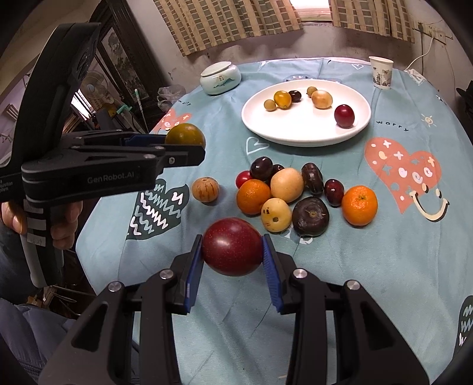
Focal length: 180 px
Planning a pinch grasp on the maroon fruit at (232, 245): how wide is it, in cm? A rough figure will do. 4cm or so.
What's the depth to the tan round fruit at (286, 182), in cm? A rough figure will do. I'd estimate 21cm.
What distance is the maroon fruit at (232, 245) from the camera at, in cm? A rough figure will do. The camera is 10cm from the maroon fruit at (232, 245).
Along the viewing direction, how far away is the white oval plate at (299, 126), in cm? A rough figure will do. It's roughly 30cm from the lens.
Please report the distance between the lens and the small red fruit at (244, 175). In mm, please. Depth: 252mm.
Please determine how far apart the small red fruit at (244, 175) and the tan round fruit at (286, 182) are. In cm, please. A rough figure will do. The distance is about 7cm.
